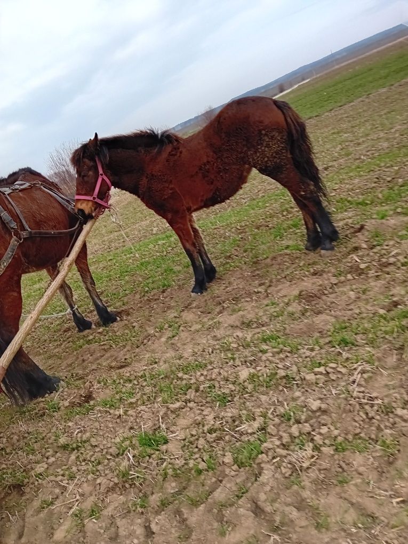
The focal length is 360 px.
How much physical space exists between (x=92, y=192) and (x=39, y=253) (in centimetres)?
116

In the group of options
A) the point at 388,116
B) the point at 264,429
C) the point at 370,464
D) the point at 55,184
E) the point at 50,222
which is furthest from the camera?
the point at 388,116

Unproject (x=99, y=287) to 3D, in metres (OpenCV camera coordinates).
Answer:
(-2.10, 0.31, 7.30)

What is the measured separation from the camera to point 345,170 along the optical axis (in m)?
8.38

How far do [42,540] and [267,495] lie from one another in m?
1.49

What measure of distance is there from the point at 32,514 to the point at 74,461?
1.41ft

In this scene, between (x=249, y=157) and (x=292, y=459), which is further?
(x=249, y=157)

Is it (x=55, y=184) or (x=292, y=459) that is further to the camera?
(x=55, y=184)

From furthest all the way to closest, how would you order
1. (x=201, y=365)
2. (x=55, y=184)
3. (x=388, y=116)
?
(x=388, y=116) > (x=55, y=184) > (x=201, y=365)

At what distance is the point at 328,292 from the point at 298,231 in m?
2.23

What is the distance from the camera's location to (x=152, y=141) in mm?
5316

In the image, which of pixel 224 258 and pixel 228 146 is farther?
pixel 224 258

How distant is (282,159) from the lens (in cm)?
477

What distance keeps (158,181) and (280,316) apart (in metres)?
2.63

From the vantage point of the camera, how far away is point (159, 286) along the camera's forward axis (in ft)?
20.0

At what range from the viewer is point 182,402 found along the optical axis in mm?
3062

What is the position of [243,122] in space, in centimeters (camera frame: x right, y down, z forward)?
(52, -197, 477)

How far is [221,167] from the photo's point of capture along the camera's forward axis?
5043 millimetres

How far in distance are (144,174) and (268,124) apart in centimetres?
182

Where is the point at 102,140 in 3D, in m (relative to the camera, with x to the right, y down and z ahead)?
(-1.41, -1.84, 5.07)

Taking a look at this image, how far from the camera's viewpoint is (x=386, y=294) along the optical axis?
351 centimetres

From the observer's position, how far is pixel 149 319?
503cm

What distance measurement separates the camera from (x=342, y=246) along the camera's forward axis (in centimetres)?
480
